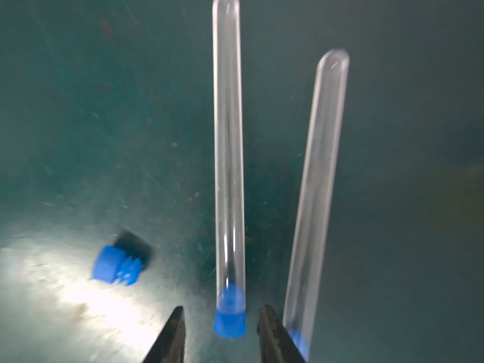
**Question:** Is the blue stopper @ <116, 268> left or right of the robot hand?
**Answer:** Left.

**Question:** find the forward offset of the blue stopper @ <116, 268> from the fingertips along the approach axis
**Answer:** About 2.1 cm.

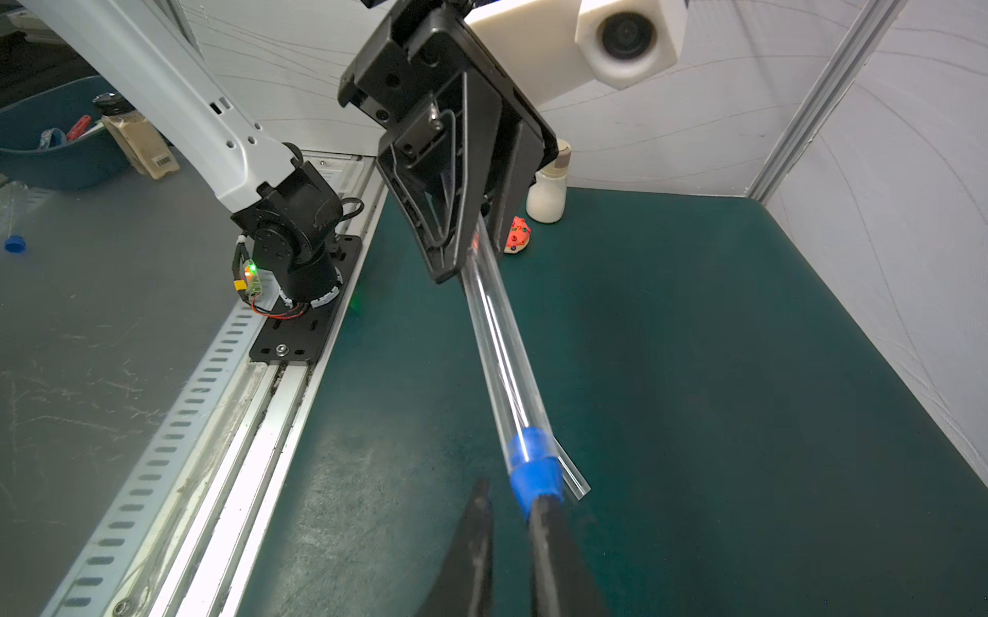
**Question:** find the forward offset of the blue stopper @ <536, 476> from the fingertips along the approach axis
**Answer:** About 0.9 cm.

